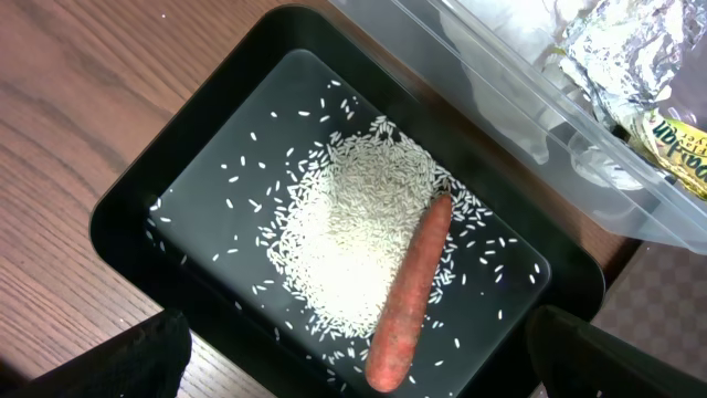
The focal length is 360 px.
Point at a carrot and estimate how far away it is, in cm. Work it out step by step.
Location: (391, 353)
Edges: (391, 286), (427, 297)
Size in the image = √((427 − 391)² + (297 − 286)²) = 38 px
True size ≈ 2.4 cm
Depth = focal length × true size / size in the image = 360 × 2.4 / 38 = 22.7 cm
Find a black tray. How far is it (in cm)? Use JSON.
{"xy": [293, 39], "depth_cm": 23.2}
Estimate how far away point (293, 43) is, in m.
0.236
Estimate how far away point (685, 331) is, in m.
0.268
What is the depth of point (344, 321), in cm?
24.6
